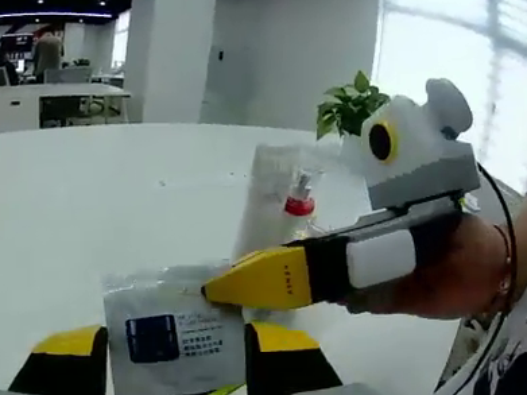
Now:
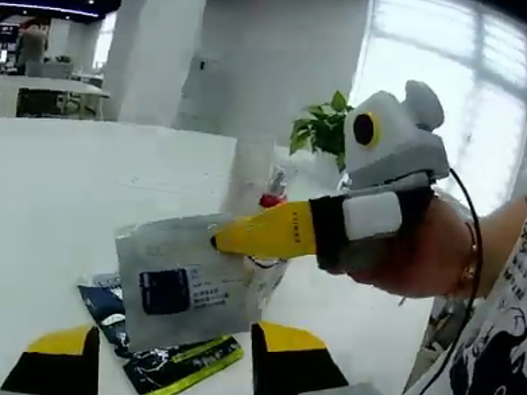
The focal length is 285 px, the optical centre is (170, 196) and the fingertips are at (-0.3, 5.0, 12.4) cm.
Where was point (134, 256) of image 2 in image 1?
[122, 303]
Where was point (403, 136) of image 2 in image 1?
[425, 149]
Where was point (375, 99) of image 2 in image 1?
[391, 105]
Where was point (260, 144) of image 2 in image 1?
[276, 156]
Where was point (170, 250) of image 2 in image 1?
[159, 297]
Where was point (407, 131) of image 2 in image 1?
[429, 142]
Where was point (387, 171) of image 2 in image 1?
[408, 190]
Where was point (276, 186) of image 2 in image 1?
[301, 189]
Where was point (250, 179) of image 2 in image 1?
[270, 190]
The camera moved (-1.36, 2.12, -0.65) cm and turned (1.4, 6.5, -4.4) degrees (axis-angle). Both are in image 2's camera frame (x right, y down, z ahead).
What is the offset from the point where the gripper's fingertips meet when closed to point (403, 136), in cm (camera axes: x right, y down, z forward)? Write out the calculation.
Match in image 1: (425, 149)
Lens distortion: too large to triangulate
Depth ≈ 13.2 cm
Right of the camera ≈ 14.7 cm
Down from the camera ≈ -3.8 cm
From the fingertips = (right, down, depth) - fingertips = (14.7, -3.8, 13.2) - (-0.3, 5.0, 12.4) = (15.0, -8.8, 0.8) cm
Between the fingers? no
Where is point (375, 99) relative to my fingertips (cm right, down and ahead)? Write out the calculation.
Match in image 1: (391, 105)
Lens distortion: too large to triangulate
Depth ≈ 14.9 cm
Right of the camera ≈ 14.0 cm
Down from the camera ≈ -6.6 cm
From the fingertips = (right, down, depth) - fingertips = (14.0, -6.6, 14.9) - (-0.3, 5.0, 12.4) = (14.3, -11.6, 2.5) cm
Between the fingers? no
